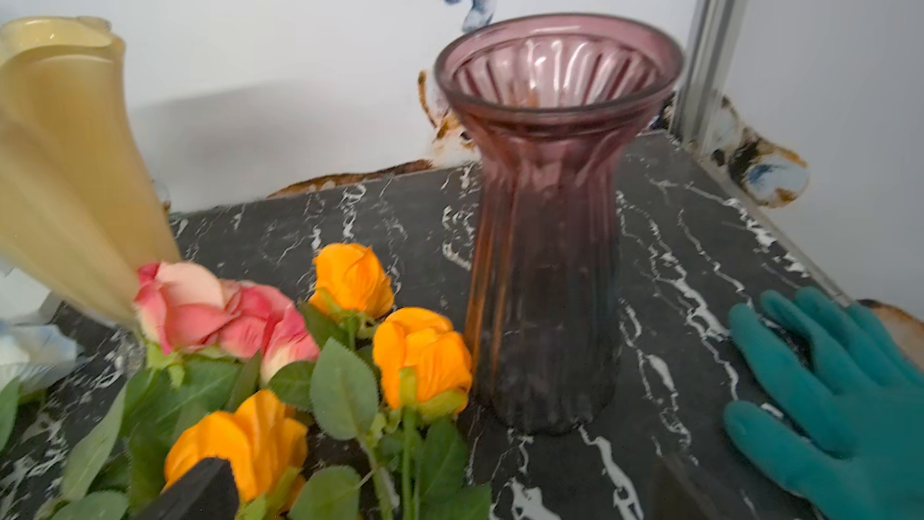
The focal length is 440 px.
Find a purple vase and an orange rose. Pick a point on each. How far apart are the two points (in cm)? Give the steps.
Purple vase: pixel (552, 84), depth: about 21.6 cm
Orange rose: pixel (421, 344), depth: about 27.9 cm
Gap in the image plane: about 15.1 cm
Depth gap = 27.9 - 21.6 = 6.3 cm
Straight-line distance = sqrt(gap in the image plane^2 + depth gap^2) = sqrt(15.1^2 + 6.3^2) = 16.4 cm
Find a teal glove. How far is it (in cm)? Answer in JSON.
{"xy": [898, 468], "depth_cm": 23.3}
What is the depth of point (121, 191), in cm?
27.8
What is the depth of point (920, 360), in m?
0.327
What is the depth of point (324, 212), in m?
0.486
